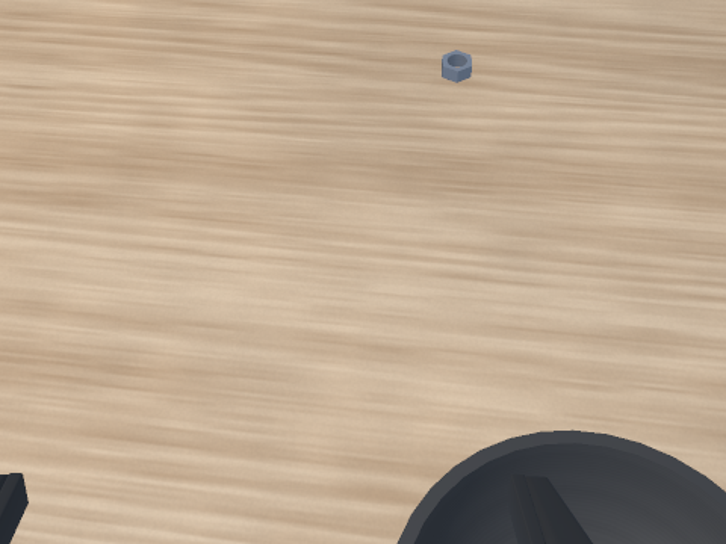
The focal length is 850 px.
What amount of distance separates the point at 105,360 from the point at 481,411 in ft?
0.323

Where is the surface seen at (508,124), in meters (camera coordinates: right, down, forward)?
(0.046, -0.047, 0.273)

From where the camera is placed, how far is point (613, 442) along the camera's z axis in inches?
7.14

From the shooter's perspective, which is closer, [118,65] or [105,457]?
[105,457]

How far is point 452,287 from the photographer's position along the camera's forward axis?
23.4 centimetres

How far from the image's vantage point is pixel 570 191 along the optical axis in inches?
10.05

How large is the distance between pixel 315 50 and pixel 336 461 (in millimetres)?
154

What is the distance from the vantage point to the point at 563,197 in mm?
254

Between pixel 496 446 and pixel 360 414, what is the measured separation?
1.64 inches

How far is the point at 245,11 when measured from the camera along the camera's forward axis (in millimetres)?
310

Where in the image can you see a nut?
(456, 65)

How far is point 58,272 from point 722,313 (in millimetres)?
182

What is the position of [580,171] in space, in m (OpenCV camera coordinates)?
(0.066, -0.030, 0.260)

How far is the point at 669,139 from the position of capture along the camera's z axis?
26.8cm

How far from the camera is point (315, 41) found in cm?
29.9

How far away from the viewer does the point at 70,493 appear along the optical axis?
19.9 centimetres

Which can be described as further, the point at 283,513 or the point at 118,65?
the point at 118,65
